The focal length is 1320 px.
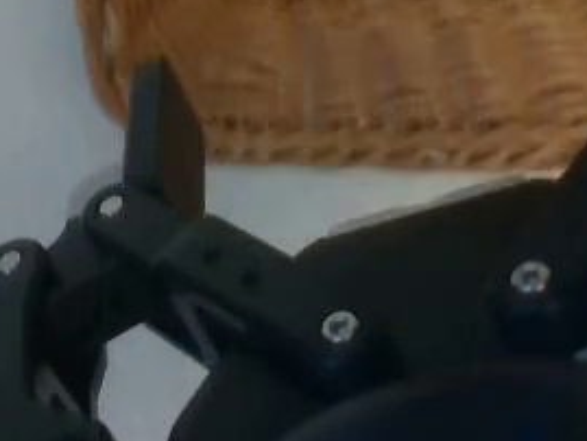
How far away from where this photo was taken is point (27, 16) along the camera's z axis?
412 mm

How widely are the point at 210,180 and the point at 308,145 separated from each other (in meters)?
0.091

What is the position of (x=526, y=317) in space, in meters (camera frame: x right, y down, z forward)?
(0.024, 0.010, 0.138)

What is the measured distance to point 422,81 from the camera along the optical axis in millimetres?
375

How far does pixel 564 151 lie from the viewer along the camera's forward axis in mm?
359

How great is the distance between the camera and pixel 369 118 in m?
0.368

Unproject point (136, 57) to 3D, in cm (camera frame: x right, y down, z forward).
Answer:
(-4.3, -4.4, 36.0)

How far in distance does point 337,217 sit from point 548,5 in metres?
0.110

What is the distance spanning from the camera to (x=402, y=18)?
39.1 cm

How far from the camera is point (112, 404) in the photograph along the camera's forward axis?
51.7 centimetres

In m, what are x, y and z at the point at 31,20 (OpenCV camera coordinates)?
(-0.082, -0.063, 0.413)

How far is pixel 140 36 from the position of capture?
1.187 ft

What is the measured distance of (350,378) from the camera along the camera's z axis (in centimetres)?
13.8

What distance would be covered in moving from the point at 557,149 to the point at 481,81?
0.100ft

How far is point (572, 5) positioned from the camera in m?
0.389
